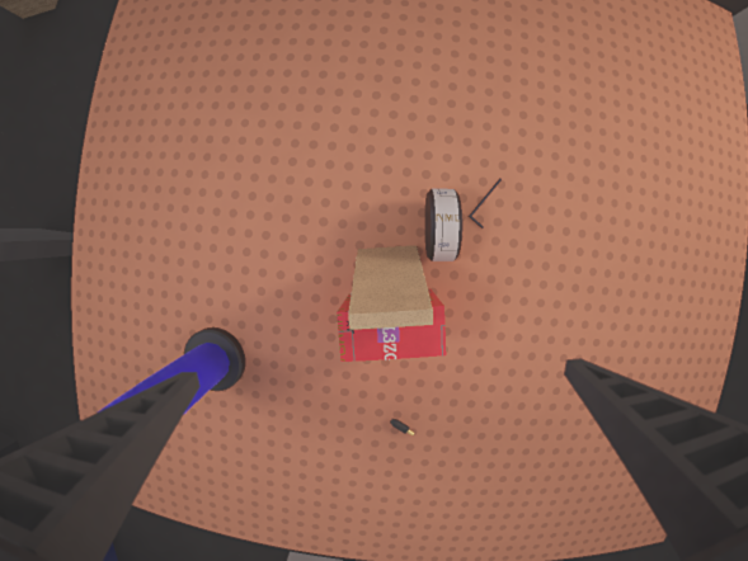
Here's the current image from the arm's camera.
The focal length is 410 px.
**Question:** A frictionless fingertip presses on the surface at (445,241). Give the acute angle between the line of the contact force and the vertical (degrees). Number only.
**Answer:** 28

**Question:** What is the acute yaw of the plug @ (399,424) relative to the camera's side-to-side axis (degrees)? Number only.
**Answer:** 36

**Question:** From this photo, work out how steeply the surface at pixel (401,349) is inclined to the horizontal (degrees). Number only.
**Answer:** 0

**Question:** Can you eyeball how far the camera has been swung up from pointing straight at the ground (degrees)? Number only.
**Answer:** 7

